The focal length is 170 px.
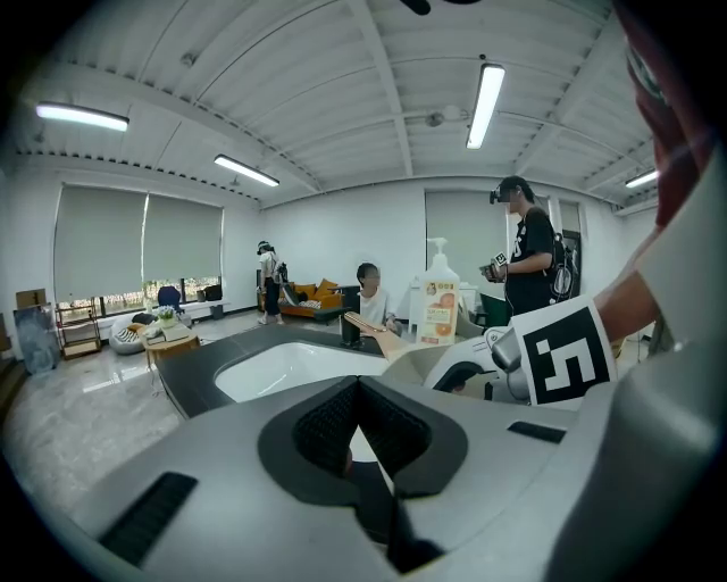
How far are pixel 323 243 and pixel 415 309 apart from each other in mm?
2321

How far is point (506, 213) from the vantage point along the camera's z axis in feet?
8.033

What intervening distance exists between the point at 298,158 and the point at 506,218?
3832 mm

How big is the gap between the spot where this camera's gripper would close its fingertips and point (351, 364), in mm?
383

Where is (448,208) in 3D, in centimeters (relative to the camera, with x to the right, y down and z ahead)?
(163.7, -155.1, 279.3)

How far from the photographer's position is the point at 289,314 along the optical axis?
3471 millimetres

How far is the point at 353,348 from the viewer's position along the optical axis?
1.598ft

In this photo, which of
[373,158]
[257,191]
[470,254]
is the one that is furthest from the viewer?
[257,191]

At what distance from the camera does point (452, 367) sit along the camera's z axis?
0.149 m

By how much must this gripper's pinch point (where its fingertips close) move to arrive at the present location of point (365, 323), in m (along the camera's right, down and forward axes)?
(0.003, 0.010, 0.232)

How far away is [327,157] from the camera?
2.371 meters

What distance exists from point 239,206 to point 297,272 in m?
2.231

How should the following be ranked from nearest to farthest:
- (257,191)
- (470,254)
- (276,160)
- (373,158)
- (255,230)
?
(276,160) < (373,158) < (470,254) < (257,191) < (255,230)

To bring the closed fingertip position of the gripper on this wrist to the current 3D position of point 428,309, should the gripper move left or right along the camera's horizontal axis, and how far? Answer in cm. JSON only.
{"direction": "right", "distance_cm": 15.6}

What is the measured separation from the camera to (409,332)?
2664 millimetres

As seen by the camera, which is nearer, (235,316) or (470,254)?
(470,254)

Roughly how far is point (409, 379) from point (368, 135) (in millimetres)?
2803

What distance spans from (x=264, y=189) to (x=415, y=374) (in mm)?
4526

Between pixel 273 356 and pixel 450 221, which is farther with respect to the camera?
pixel 450 221

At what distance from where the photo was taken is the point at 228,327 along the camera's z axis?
105.54 inches

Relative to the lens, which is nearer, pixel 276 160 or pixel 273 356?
pixel 273 356

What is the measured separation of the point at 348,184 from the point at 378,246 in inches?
53.98

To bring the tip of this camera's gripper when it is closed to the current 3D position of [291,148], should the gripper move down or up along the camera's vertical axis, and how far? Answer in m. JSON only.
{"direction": "up", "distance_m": 2.170}

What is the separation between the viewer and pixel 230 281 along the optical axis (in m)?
3.505

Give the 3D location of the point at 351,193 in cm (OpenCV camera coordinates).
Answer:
(-17.1, -201.6, 323.0)

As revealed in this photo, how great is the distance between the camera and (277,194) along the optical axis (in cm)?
365.9

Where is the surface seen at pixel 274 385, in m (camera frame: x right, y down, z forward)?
(-0.225, 0.248, 0.391)
